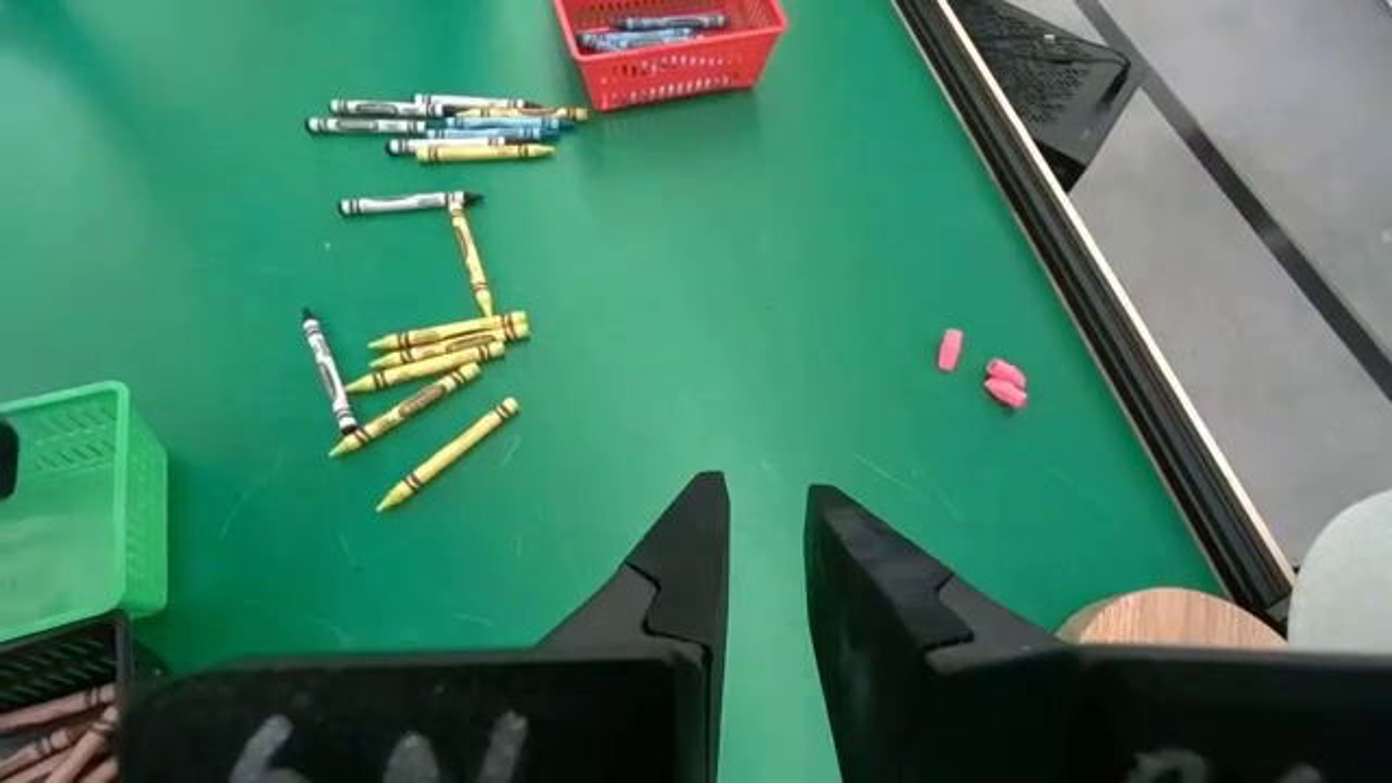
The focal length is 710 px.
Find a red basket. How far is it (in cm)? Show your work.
Position in the image: (712, 64)
Opposite edges: (573, 55), (766, 55)
Apparent size = 766 - 573 = 193 px
Real size ≈ 14.7 cm
Depth = focal length · real size / apparent size = 710 · 14.7 / 193 = 54.1 cm
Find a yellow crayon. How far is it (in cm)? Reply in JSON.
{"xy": [505, 412], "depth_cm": 40.1}
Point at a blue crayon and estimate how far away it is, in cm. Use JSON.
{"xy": [466, 122], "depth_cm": 49.6}
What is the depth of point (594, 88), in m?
0.495
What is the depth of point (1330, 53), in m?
2.033
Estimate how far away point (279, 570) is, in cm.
35.6
